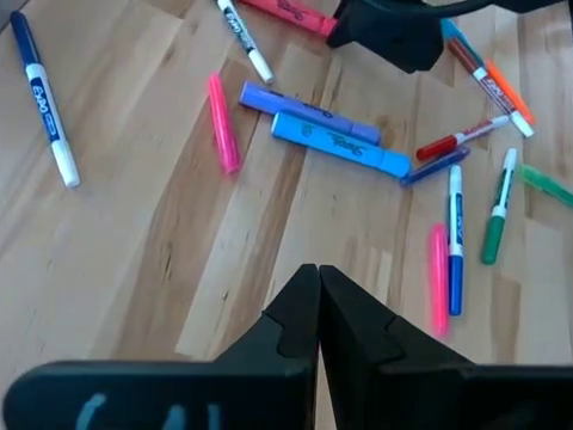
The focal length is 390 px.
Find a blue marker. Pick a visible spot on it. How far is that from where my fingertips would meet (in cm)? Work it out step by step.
Where the fingertips would meet: pixel (323, 286), depth ≈ 11.0 cm
Blue marker: pixel (338, 139), depth ≈ 30.8 cm
Ahead = object depth − fingertip depth = 30.8 − 11.0 = 19.8 cm
Right of the fingertips ≈ 3.0 cm
Down from the fingertips ≈ -8.2 cm
Straight-line distance = √(ahead² + right² + down²) = √(19.8² + 3.0² + (-8.2)²) = 21.6 cm
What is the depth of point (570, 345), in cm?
32.3
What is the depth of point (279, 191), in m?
0.291
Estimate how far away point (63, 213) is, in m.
0.237
